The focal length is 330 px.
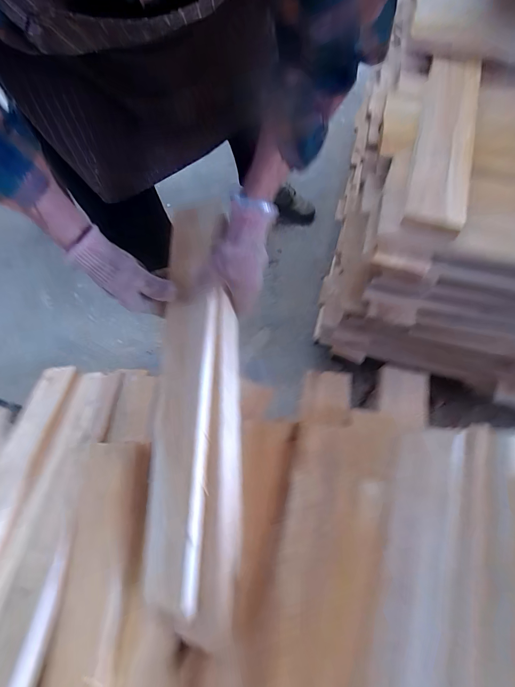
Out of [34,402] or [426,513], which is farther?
[34,402]

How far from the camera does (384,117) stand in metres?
0.498

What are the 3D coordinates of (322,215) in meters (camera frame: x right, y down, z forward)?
(0.210, -0.413, 1.048)

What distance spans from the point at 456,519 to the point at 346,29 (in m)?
0.491

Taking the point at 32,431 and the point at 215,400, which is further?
the point at 32,431

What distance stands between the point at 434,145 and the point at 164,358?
1.541ft

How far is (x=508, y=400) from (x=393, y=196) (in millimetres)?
498

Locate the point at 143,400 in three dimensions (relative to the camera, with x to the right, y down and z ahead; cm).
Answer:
(-18.8, 9.4, 53.6)

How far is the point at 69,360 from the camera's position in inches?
35.31

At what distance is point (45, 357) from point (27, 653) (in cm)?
68.8

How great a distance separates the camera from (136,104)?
0.460 meters

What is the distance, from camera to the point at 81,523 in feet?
1.539

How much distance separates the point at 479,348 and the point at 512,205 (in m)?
0.243

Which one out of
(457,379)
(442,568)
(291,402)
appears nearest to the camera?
(442,568)

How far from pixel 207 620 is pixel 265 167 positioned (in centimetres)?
54.7

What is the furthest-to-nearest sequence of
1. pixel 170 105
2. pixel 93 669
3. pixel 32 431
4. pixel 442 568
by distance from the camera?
1. pixel 32 431
2. pixel 170 105
3. pixel 93 669
4. pixel 442 568

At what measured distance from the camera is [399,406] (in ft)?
1.656

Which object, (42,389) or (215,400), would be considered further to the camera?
(42,389)

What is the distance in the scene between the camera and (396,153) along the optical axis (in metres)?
0.461

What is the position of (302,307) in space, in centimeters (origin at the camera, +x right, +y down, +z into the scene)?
(13.9, -11.2, 101.6)

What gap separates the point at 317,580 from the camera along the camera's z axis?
400 millimetres

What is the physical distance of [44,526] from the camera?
1.584 ft

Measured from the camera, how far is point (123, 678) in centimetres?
40.7
